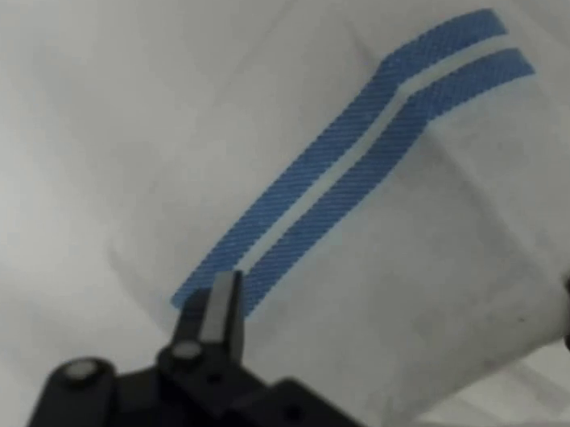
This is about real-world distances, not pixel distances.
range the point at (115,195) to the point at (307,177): 74 mm
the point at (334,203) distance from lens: 201 mm
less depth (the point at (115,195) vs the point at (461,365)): the point at (461,365)
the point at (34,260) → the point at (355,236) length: 125 mm
